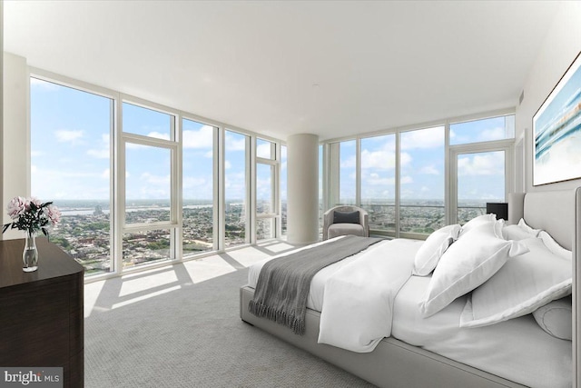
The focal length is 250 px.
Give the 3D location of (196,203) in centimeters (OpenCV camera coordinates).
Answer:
(-180, 19, 483)

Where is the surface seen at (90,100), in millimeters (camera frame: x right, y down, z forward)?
(-2818, -1316, 3549)

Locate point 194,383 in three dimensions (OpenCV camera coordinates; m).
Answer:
(-0.62, 1.23, 1.64)

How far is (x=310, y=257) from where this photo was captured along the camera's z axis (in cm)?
245

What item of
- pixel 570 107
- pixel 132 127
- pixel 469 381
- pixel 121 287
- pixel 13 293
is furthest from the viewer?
pixel 132 127

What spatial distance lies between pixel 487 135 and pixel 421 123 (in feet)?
3.83

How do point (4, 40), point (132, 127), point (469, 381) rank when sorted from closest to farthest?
point (469, 381), point (4, 40), point (132, 127)

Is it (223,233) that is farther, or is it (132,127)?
(223,233)

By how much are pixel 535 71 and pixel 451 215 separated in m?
2.90

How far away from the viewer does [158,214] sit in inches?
170

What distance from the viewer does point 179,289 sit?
3230mm

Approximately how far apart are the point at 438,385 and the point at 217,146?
4916 mm

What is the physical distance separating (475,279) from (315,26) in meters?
2.30

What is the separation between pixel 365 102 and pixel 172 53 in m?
2.88

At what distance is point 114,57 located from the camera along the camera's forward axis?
2.81 metres

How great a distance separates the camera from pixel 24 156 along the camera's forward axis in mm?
2818

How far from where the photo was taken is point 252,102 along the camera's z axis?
13.5 ft

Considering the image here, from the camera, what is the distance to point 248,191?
5902 mm

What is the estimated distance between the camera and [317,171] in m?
6.26

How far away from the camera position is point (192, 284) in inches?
133

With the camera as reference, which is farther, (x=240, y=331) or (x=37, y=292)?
(x=240, y=331)

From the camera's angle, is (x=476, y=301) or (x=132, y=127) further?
(x=132, y=127)

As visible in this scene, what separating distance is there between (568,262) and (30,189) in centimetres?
481
